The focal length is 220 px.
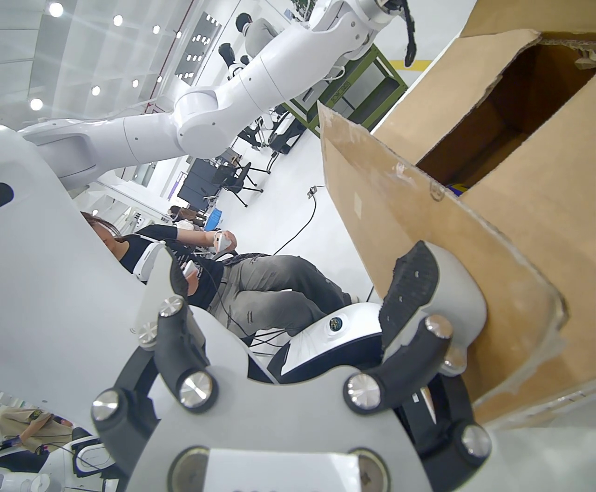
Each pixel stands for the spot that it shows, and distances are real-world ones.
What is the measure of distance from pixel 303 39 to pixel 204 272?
0.854m

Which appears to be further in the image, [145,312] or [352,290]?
[352,290]

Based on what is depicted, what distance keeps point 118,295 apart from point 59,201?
0.152 metres

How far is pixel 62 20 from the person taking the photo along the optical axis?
8.836 ft

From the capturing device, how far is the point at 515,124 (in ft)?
0.845

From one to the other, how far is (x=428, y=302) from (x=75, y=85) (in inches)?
223.77

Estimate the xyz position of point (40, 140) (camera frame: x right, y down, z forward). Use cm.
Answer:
(-39.5, -16.6, 33.3)

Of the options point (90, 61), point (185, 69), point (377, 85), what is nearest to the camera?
point (377, 85)

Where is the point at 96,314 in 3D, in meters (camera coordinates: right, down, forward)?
(-0.249, 0.095, 0.288)

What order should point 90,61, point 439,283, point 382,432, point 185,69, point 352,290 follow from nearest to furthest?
point 382,432
point 439,283
point 352,290
point 90,61
point 185,69

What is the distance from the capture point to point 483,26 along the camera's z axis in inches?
7.31

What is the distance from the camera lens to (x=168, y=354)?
6.9cm

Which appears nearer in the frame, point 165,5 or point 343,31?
point 343,31

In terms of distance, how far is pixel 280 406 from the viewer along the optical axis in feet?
0.184

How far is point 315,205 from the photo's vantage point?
1.960 metres

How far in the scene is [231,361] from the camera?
1.306ft

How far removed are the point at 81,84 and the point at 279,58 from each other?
5426 mm

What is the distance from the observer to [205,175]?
434.9cm

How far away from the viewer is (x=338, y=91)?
4.727 ft

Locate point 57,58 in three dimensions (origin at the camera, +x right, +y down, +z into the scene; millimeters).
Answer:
(-3444, -2799, 2979)

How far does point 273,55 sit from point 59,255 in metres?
0.408

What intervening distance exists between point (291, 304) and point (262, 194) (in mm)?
2863

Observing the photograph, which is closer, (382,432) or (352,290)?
(382,432)
